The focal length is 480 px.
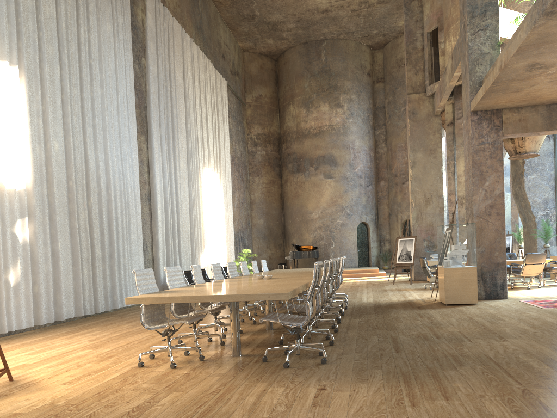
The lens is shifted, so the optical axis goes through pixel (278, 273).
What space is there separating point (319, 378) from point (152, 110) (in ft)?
36.4

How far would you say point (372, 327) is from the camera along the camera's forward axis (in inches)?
273

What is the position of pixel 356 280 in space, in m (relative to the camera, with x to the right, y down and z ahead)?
(3.05, 0.27, 18.78)

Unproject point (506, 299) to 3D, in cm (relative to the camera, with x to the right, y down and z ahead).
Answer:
(466, 52, 977)

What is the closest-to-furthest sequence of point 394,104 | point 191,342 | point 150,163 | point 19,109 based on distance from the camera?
point 191,342 < point 19,109 < point 150,163 < point 394,104

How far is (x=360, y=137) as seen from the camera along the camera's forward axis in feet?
78.5

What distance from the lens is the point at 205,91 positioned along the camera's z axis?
17630 millimetres

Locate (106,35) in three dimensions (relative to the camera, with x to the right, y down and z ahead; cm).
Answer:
(-391, -540, 1086)

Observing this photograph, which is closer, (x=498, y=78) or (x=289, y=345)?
(x=289, y=345)

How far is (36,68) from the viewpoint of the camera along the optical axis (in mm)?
8469

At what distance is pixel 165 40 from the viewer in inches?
557

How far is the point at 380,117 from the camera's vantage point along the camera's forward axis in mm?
24926

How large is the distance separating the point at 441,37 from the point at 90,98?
454 inches

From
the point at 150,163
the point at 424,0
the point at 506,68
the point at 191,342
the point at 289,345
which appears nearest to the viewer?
the point at 289,345

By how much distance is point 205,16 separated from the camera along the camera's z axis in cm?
1857

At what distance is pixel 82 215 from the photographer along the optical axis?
9711 millimetres

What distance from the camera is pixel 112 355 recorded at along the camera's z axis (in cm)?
571

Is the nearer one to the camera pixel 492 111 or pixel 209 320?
pixel 209 320

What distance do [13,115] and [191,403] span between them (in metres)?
6.70

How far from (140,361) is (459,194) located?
43.6ft

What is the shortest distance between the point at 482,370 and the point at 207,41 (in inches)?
712

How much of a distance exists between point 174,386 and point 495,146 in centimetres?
844

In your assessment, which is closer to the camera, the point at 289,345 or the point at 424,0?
the point at 289,345
